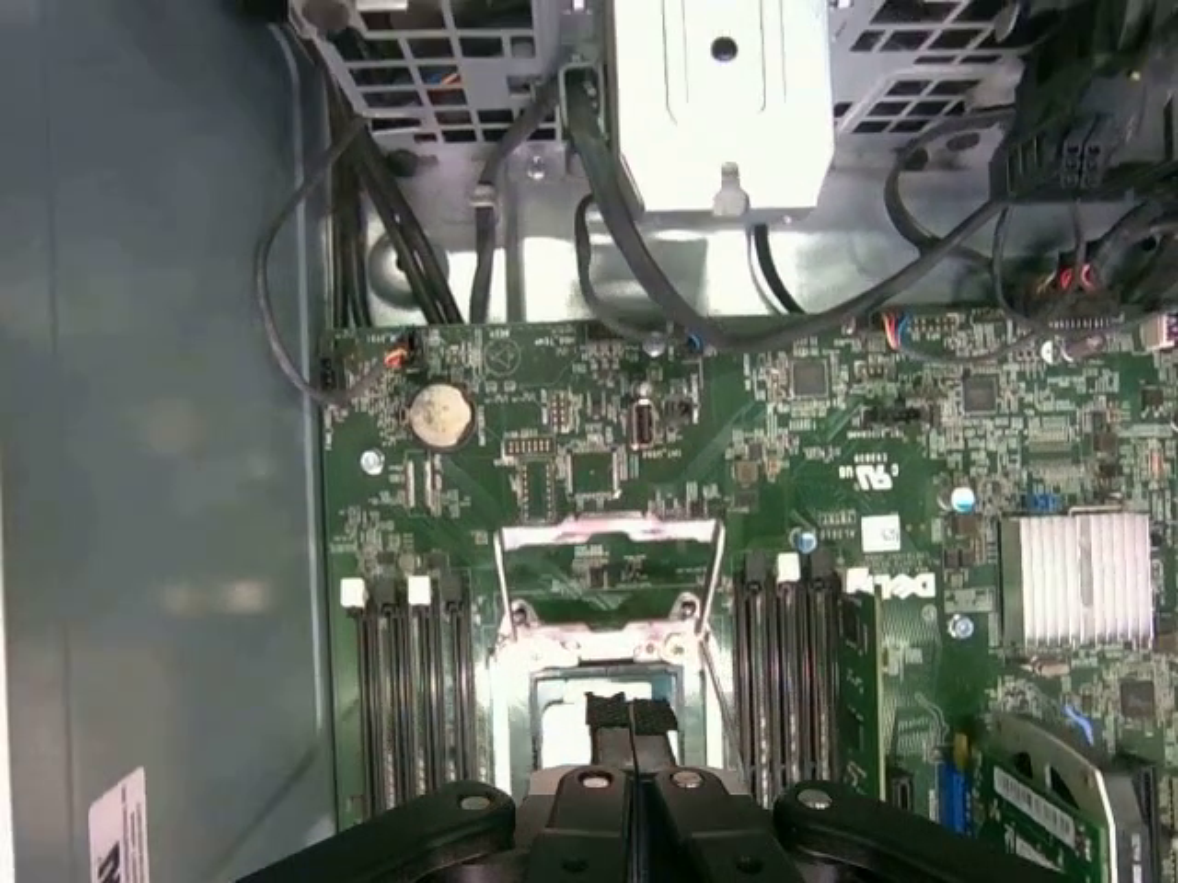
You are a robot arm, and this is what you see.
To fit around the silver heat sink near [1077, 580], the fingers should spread 2 in.
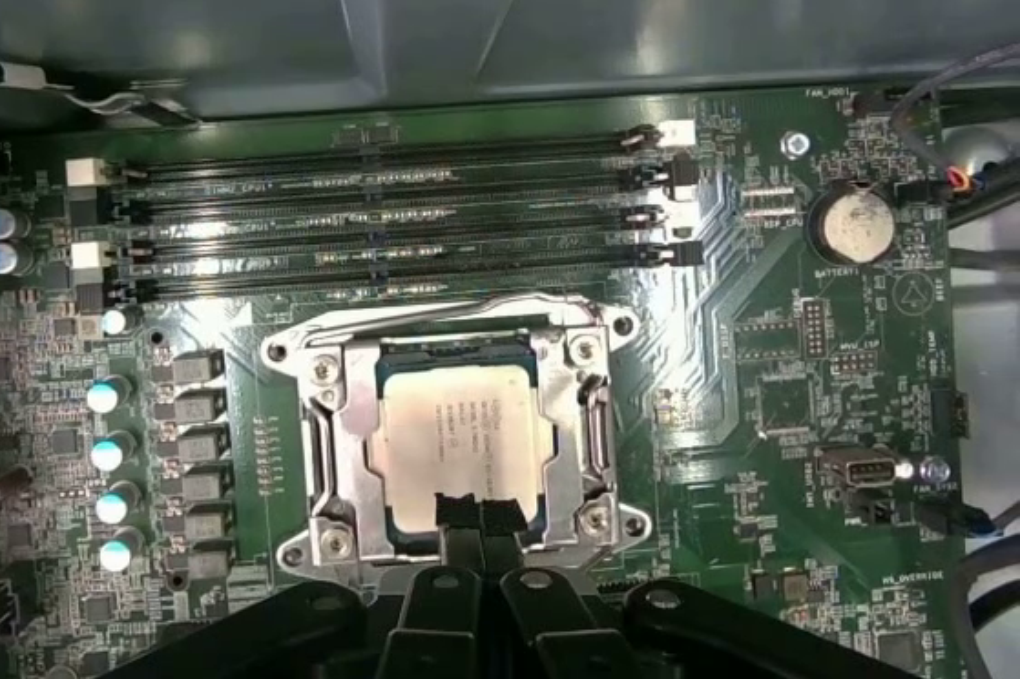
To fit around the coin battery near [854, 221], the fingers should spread 1 in.
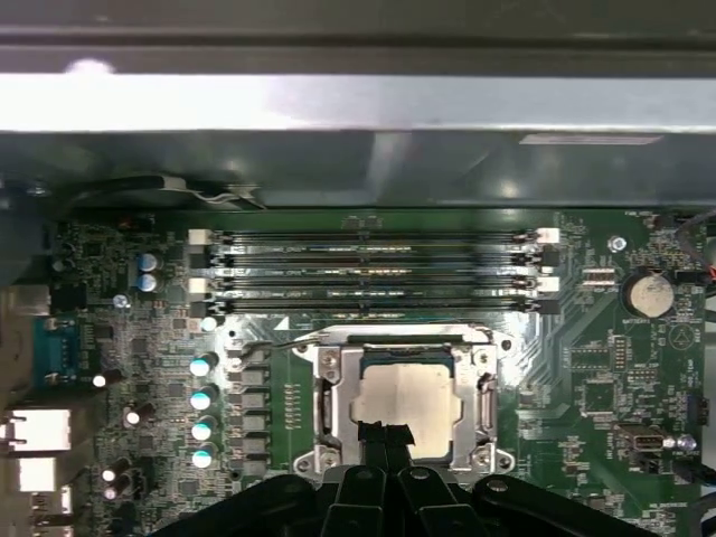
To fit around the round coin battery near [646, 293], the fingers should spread 1 in.
